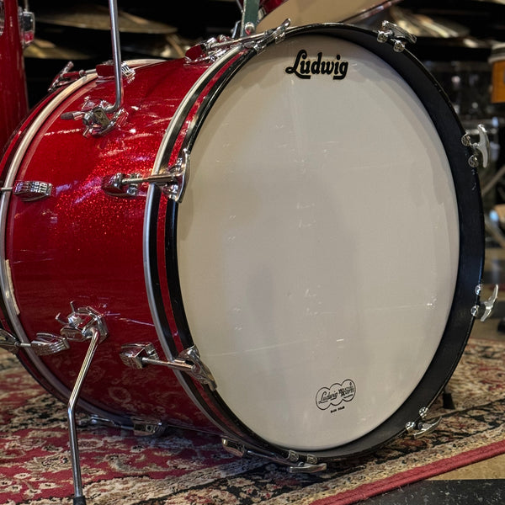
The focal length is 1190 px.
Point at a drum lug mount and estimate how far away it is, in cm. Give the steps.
Pixel: (276, 458)
Opposite edges: (222, 444), (325, 469)
Size in the image = √((325 − 222)² + (469 − 444)²) = 106 px
True size ≈ 12.5 cm
Distance = focal length × true size / size in the image = 1190 × 12.5 / 106 = 140.3 cm
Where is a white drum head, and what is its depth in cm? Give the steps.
Pixel: (318, 244)
Opposite edges: (315, 449), (321, 35)
Size in the image = √((321 − 315)² + (449 − 35)²) = 414 px
True size ≈ 50.2 cm
Distance = focal length × true size / size in the image = 1190 × 50.2 / 414 = 144.3 cm
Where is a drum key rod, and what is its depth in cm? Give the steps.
Pixel: (72, 418)
Opposite edges: (74, 504), (93, 327)
Size in the image = √((93 − 74)² + (504 − 327)²) = 178 px
True size ≈ 20.8 cm
Distance = focal length × true size / size in the image = 1190 × 20.8 / 178 = 139.1 cm
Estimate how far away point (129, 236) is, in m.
1.355
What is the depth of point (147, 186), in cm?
134.2
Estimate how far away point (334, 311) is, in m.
1.471
